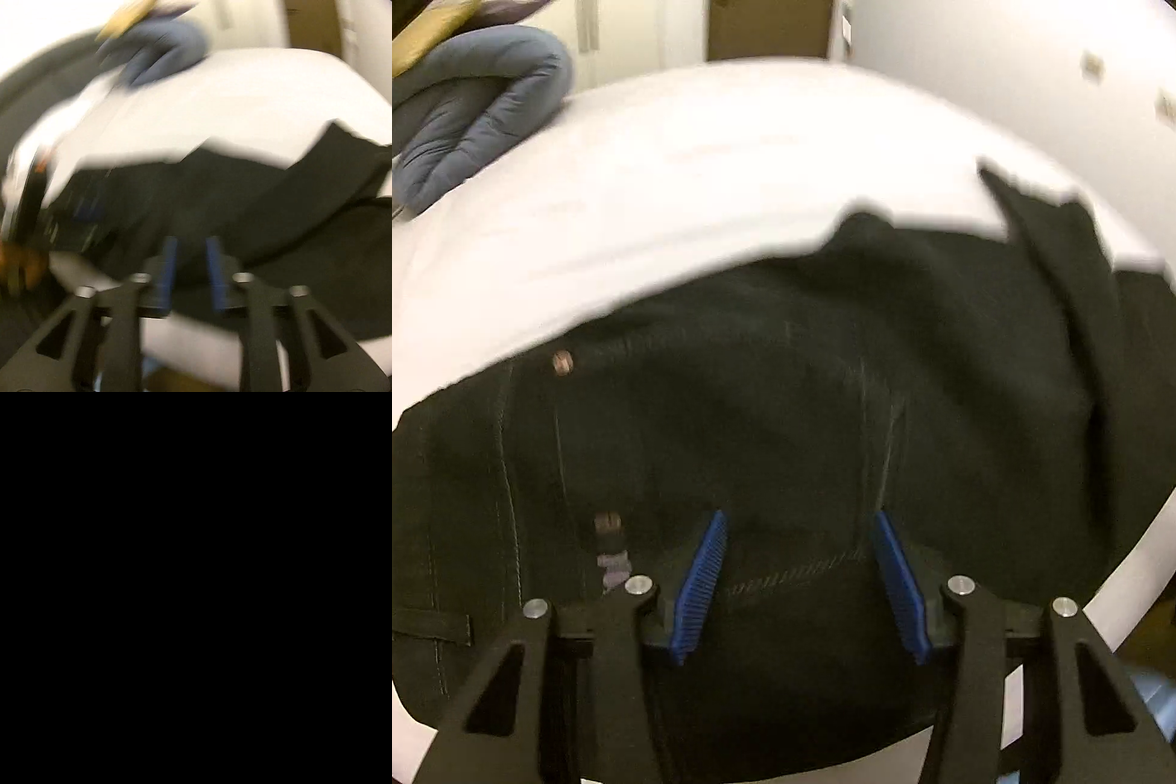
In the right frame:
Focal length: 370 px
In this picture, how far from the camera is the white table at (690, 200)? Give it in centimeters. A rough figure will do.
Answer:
30 cm
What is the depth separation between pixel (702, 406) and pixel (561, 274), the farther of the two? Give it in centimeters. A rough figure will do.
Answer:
10 cm
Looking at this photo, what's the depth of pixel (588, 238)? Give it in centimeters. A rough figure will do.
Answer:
27 cm
